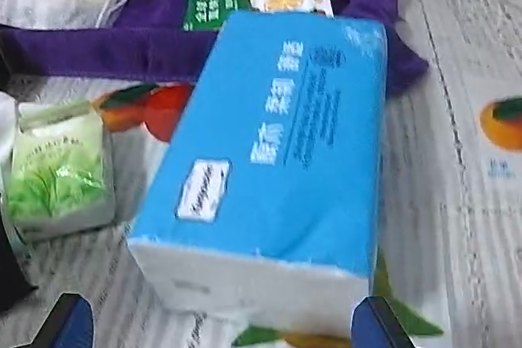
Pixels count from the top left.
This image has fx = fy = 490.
[request] Select right or left: where is the purple towel at (85,48) relative to the blue tissue pack in the photo?
A: right B: left
[reply] B: left
[request] Is the width of the blue tissue pack greater than 10 cm?
A: No B: Yes
[reply] A: No
[request] With the blue tissue pack as the destination, does the purple towel at (85,48) travel closer to the camera or farther from the camera?
A: farther B: closer
[reply] B: closer
[request] Should the purple towel at (85,48) go down or up in the frame in order to reach the blue tissue pack?
A: up B: down
[reply] B: down
